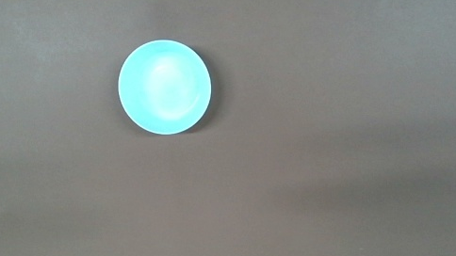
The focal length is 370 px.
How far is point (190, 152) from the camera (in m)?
0.528
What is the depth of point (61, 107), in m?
0.525
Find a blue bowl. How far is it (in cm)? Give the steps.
Location: (164, 87)
Edge pixels: (164, 40), (164, 134)
Size in the image = 134 - 40 = 94 px
Real size ≈ 12.0 cm
Distance from the camera = focal length · real size / size in the image = 370 · 12.0 / 94 = 47.2 cm
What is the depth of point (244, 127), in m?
0.516
